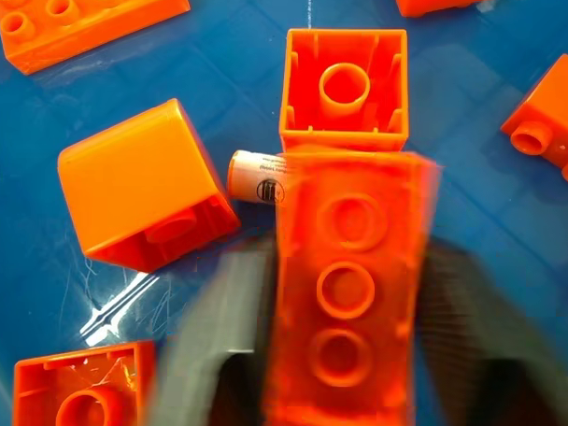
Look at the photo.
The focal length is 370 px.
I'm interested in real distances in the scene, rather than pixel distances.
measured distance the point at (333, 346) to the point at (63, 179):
73 millimeters
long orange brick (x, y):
(348, 286)
